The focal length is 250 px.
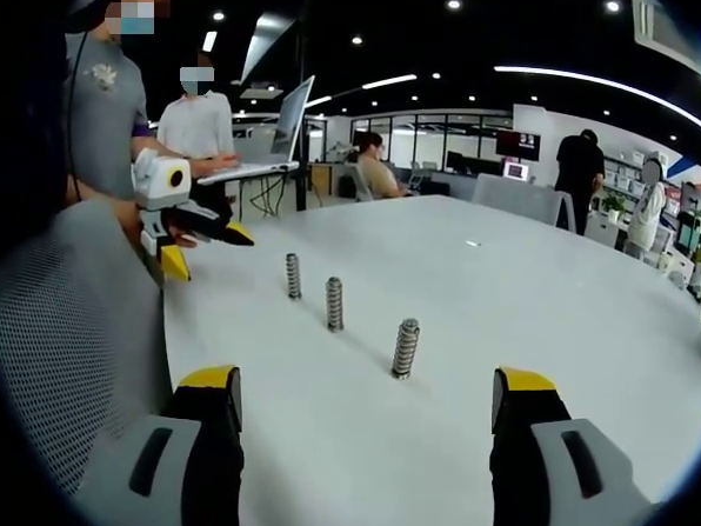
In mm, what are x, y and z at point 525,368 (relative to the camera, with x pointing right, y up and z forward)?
(171, -105, 185)

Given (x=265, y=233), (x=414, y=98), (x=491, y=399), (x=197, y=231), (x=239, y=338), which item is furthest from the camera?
(x=414, y=98)

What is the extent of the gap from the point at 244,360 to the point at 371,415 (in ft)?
0.412

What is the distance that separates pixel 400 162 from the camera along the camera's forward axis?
5.619 metres

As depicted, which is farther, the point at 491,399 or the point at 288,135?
the point at 288,135

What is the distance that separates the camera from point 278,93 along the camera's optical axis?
13.168ft

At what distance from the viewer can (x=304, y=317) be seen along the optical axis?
0.900 feet

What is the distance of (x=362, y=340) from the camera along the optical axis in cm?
24.0

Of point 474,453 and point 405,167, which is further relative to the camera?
point 405,167

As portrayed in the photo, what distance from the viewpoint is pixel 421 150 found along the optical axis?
17.562 ft

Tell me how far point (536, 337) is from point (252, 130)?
5.716 m

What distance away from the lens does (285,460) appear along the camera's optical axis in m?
0.122

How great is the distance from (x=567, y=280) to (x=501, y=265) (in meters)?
0.155

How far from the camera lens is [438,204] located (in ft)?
3.209

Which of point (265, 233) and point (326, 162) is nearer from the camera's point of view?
point (265, 233)

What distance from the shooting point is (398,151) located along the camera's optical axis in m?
5.528

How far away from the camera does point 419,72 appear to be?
3.504 m

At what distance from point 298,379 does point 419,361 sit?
0.110 meters

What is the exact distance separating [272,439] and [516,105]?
5.827 metres

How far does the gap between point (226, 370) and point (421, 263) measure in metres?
0.372

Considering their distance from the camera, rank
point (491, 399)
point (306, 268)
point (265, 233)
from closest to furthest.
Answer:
point (491, 399)
point (306, 268)
point (265, 233)

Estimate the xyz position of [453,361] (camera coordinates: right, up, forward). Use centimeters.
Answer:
(9.6, -9.3, 20.7)

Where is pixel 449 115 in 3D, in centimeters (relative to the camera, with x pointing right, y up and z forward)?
(229.8, 345.5, 476.5)
